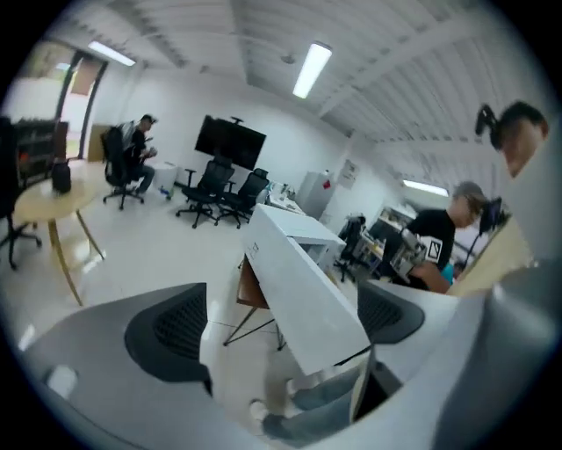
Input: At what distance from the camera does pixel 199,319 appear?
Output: roughly 57 mm
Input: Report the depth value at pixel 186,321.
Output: roughly 47 mm
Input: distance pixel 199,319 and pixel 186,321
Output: roughly 12 mm
